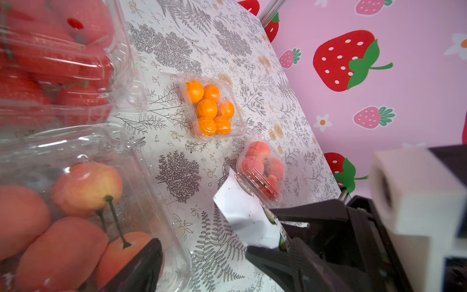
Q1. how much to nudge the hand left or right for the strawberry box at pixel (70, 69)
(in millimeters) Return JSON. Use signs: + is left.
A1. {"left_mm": 121}

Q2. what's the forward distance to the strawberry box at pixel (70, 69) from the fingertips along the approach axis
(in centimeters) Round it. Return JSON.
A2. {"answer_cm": 8}

